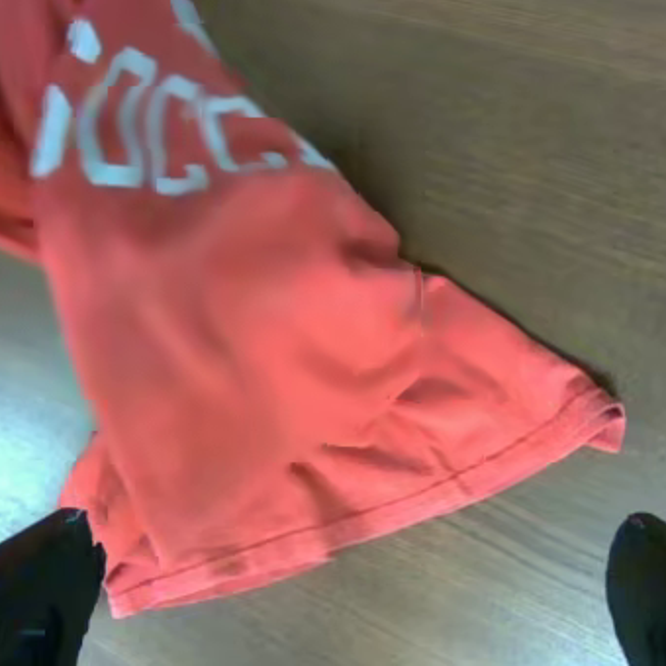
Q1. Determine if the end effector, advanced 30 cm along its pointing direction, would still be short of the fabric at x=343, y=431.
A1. No

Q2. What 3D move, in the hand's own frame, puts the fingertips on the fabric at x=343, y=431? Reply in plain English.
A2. It's 0.7 cm to the left, 13.7 cm down and 22.2 cm forward in the gripper's frame.

